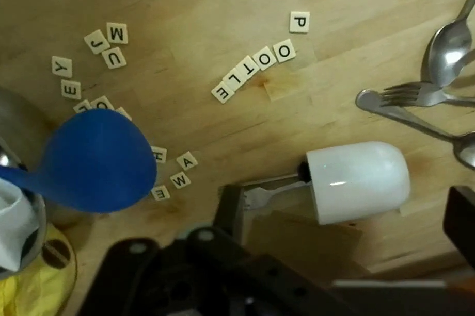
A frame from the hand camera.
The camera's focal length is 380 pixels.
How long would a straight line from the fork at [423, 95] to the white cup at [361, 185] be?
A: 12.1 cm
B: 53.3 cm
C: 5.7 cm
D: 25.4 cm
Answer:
A
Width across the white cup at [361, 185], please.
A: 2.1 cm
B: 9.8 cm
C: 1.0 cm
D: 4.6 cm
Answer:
B
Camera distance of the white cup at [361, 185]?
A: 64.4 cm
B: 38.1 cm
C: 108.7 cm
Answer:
B
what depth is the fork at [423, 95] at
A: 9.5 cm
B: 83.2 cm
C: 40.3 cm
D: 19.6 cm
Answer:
C
